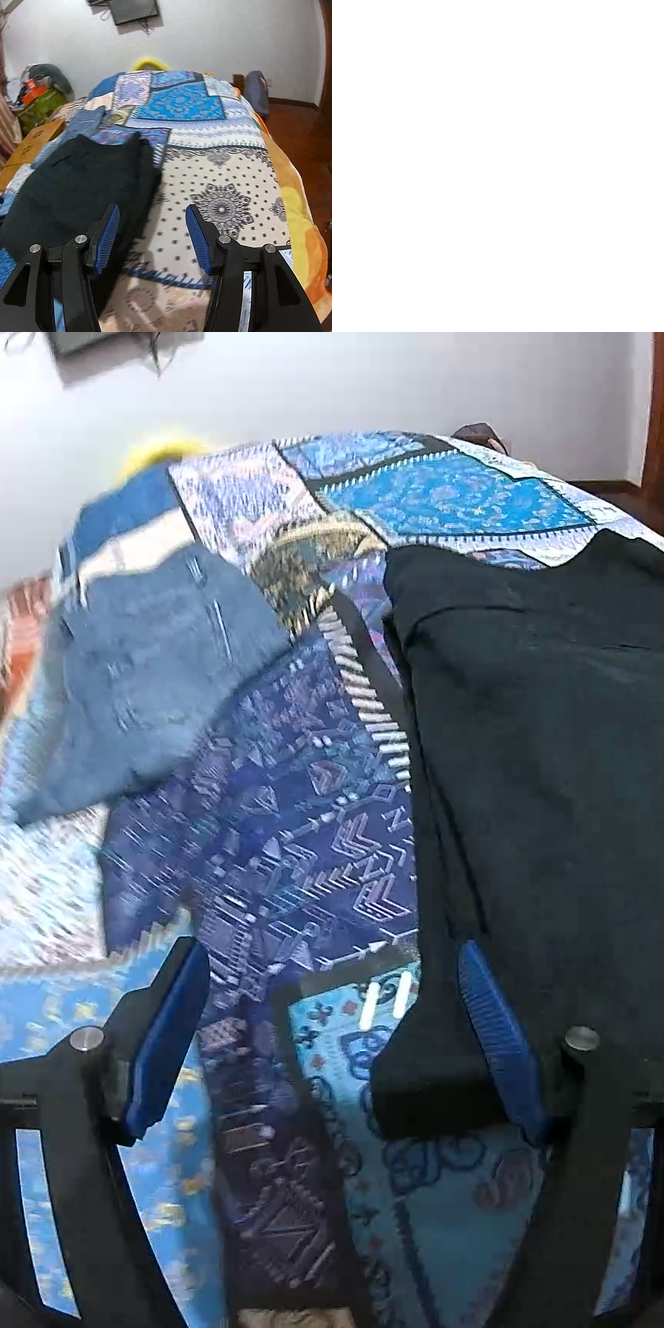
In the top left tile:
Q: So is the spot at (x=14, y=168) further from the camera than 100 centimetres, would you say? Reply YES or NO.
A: NO
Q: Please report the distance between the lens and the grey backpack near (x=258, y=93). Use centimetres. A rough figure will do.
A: 115 centimetres
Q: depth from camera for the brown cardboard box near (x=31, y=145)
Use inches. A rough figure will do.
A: 25 inches
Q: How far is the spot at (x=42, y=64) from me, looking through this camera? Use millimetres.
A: 1034 millimetres
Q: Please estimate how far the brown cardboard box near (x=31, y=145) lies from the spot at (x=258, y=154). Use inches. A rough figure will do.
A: 38 inches
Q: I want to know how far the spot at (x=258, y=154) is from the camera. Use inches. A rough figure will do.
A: 11 inches
